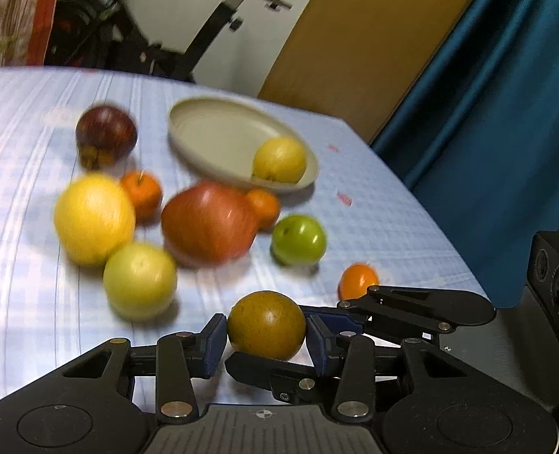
Does the brown speckled fruit at (266, 326) lie farther from the camera than the big red apple at (210, 224)?
Answer: Nope.
Which is farther out, the oval dish at (206, 140) or the surface at (213, 48)?
Answer: The surface at (213, 48).
From the camera, how far is the surface at (96, 267)? No need to be exact.
Answer: 0.17 meters.
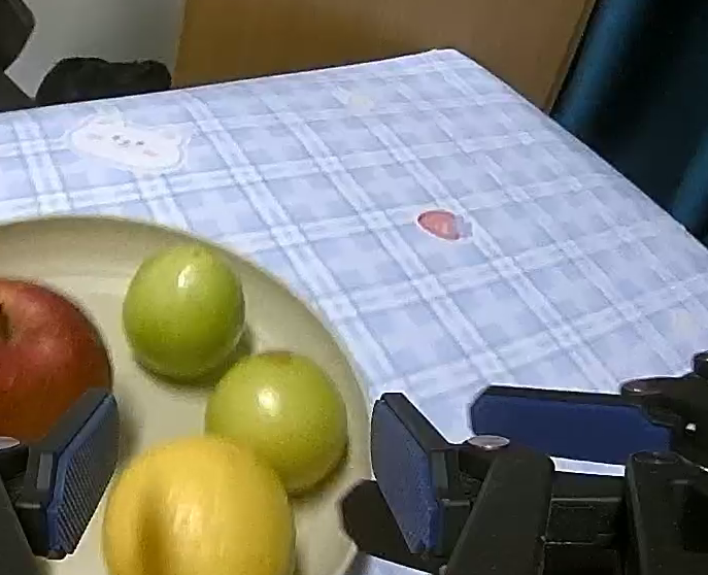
Does the surface at (354, 78) lie farther from the camera than the surface at (310, 337)?
Answer: Yep.
Which is farther out, the checked tablecloth at (358, 169) or the yellow fruit at (198, 529)?
Answer: The checked tablecloth.
From the camera, how far is the surface at (700, 371)? No need to be exact.
Answer: 0.20 meters.
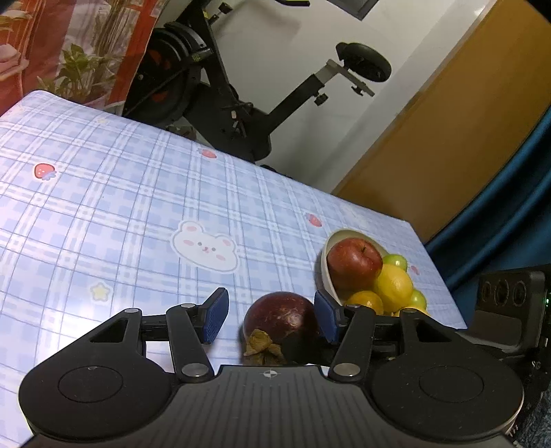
Does the surface at (236, 223) lie farther from the camera than the surface at (348, 417)?
Answer: Yep.
Which is farther out, the mangosteen at (280, 318) or the apple at (355, 263)?
Answer: The apple.
From the camera, how far is the lemon at (394, 286)? No need to be exact.
Answer: 0.27 meters.
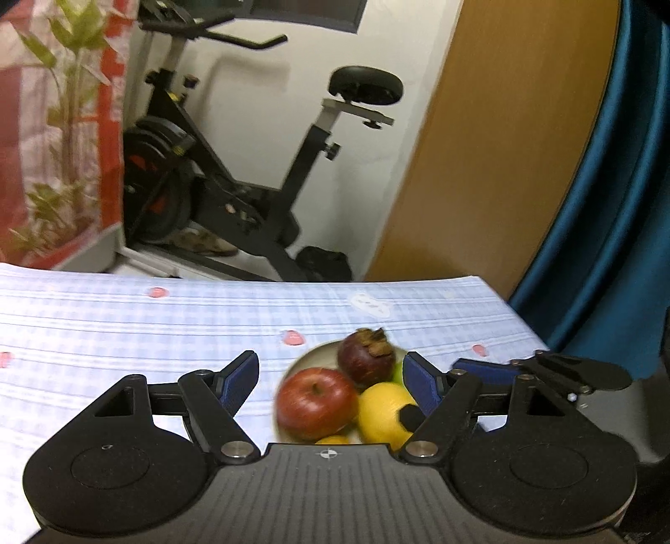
Does the surface at (251, 455) lie farther from the camera than the surface at (286, 255)?
Answer: Nope.
Which is farther out, the wooden door at (502, 146) or the apple at (316, 401)?
Answer: The wooden door.
From the camera, how far is the surface at (139, 220)? No need to be exact.
Answer: 1.02 meters.
